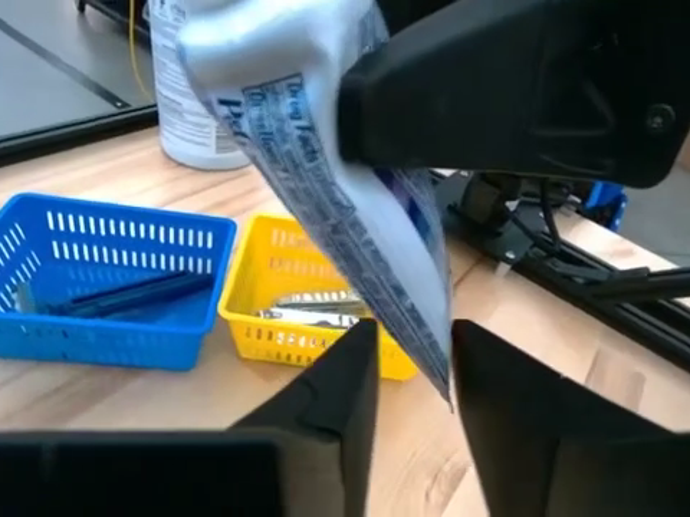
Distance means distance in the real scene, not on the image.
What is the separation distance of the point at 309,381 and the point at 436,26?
55mm

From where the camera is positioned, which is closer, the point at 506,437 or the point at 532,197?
the point at 506,437

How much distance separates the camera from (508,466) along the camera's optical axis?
0.071m

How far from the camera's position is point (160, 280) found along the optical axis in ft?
1.194

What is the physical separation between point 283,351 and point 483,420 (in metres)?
0.249

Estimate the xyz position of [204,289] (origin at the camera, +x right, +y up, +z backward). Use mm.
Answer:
(-110, -25, -376)

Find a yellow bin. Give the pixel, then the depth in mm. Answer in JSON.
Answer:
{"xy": [293, 310], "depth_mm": 361}

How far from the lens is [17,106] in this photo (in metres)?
2.158

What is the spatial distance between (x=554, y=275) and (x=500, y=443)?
0.420 m

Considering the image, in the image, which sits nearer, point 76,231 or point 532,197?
point 76,231

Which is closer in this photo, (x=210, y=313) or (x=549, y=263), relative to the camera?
(x=210, y=313)

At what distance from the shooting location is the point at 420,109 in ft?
0.203

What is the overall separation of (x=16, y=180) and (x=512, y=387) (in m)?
0.501

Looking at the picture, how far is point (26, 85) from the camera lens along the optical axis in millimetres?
2316

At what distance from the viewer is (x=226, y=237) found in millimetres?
357

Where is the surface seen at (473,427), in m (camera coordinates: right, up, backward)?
(0.025, -0.032, -0.087)

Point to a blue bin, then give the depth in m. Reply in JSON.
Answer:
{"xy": [82, 280], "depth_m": 0.361}

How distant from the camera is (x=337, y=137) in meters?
0.060

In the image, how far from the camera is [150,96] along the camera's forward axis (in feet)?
8.092
